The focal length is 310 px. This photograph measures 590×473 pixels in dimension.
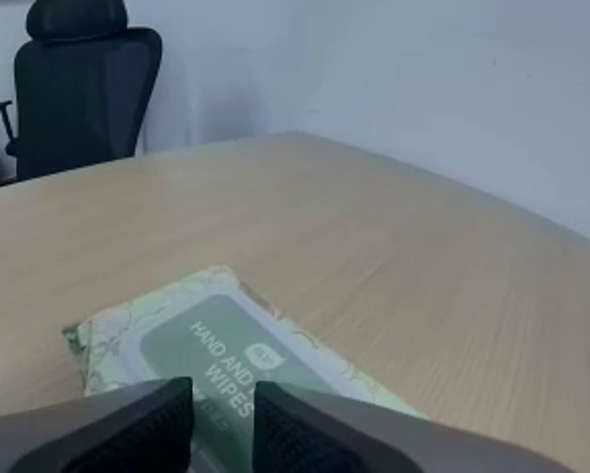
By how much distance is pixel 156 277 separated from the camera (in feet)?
0.81

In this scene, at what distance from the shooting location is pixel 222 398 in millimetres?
116

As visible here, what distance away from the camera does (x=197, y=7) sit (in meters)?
0.96

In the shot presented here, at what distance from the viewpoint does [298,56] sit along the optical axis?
80.2 centimetres

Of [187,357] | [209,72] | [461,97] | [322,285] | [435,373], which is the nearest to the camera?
[187,357]

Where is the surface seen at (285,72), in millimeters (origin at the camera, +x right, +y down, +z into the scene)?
(-14, -479, 847)

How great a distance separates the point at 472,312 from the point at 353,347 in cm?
13.5

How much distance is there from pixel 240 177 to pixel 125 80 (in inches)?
19.41

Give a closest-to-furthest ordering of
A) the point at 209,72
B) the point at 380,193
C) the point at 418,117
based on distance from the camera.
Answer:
the point at 380,193, the point at 418,117, the point at 209,72

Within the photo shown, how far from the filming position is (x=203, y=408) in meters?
0.11

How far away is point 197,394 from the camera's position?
4.22 inches

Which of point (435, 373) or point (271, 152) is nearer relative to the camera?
point (435, 373)

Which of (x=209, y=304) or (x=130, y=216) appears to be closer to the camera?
(x=209, y=304)

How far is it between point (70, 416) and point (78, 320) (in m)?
0.17

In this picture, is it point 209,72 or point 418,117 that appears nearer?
point 418,117

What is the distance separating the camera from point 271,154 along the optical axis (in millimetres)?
614

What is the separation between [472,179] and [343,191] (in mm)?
348

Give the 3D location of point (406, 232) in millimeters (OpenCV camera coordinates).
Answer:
(143, -5, 397)

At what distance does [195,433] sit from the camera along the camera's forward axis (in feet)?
0.31

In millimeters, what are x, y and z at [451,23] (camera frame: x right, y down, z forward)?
(344, -436, 559)

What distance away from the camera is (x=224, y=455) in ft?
0.34

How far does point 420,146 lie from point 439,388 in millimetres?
608

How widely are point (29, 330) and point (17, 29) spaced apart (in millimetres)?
2793
